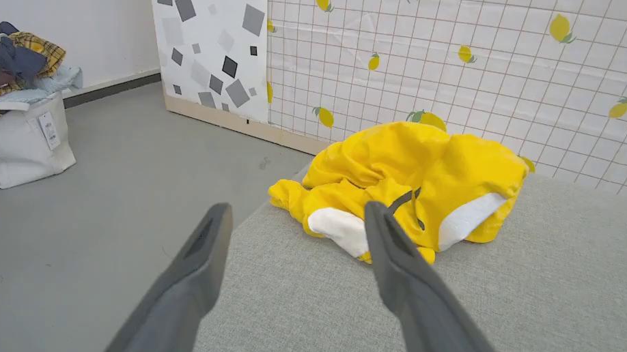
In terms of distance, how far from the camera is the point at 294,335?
241 millimetres

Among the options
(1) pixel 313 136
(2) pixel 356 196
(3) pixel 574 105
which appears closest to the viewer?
(2) pixel 356 196

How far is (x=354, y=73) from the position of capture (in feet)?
3.41

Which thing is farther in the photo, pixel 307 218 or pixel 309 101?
pixel 309 101

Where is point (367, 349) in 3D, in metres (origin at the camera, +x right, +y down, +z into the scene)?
(0.038, 0.124, 0.235)

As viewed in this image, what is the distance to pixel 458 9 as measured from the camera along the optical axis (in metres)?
0.85

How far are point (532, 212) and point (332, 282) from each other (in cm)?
25.5

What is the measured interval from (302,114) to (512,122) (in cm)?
62.8

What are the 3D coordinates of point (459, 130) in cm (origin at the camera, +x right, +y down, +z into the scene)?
(40.8, -12.8, 97.8)

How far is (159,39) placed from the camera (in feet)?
4.25

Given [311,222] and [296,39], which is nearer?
[311,222]

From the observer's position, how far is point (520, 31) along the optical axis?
0.82 meters

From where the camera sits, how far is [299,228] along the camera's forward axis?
1.140ft

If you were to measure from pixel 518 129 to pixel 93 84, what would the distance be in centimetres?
175.0

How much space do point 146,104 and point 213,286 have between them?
70.35 inches

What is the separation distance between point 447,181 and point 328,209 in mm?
107

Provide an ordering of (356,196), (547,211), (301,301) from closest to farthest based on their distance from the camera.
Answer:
(301,301) → (356,196) → (547,211)

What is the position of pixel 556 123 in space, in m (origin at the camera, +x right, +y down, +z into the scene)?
(0.604, -0.130, 0.872)

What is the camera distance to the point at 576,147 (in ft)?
2.87

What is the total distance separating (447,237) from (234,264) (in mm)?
189

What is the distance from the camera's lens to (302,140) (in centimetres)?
123.5

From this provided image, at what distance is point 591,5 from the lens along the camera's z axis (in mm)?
747
